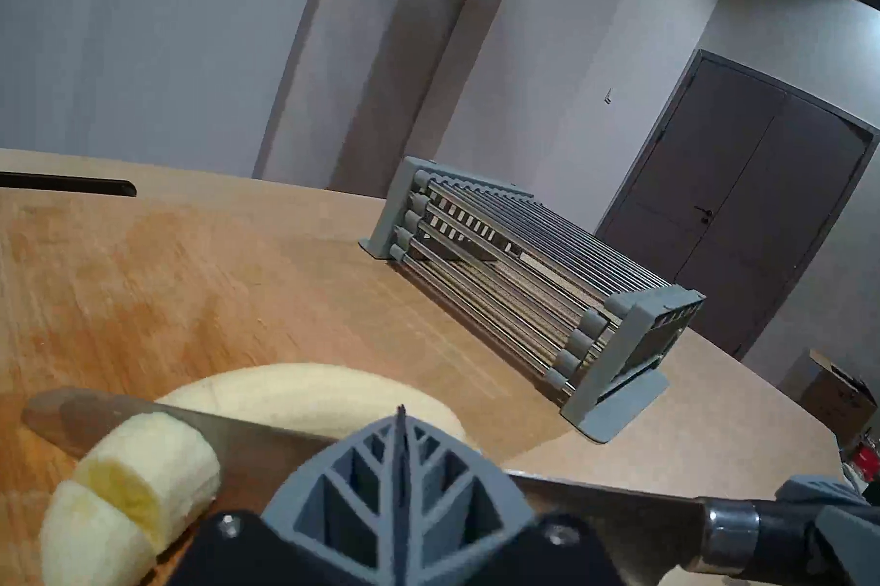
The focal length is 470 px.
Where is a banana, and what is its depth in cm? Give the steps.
Position in the image: (151, 468)
Edge pixels: (120, 510), (193, 428)
Apparent size = sqrt((193 - 120)**2 + (510 - 428)**2) = 110 px
True size ~ 2.8 cm
Distance from the camera = focal length * true size / apparent size = 470 * 2.8 / 110 = 12.0 cm
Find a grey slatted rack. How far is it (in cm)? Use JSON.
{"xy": [571, 307], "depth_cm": 31.4}
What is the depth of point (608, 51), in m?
2.858
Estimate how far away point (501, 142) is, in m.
2.241
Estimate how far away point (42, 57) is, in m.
1.076
